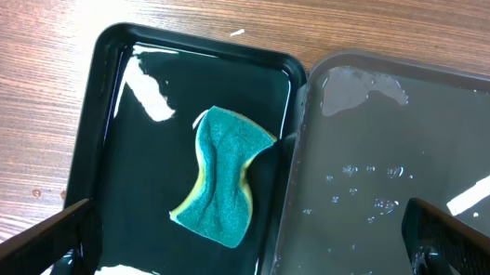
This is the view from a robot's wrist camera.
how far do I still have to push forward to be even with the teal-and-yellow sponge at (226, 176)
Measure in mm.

Around 143 millimetres to go.

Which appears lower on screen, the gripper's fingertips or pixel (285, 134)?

In the shot, the gripper's fingertips appear lower than pixel (285, 134).

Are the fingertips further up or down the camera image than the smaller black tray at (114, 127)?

The fingertips are further down in the camera image.

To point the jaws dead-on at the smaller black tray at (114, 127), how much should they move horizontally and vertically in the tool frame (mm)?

Shift 136 millimetres left and 75 millimetres down.

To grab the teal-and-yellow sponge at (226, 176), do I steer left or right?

left

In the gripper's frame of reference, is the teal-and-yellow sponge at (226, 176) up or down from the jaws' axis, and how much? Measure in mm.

Go 100 millimetres down.

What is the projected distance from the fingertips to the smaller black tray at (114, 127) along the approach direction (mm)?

Roughly 186 millimetres.

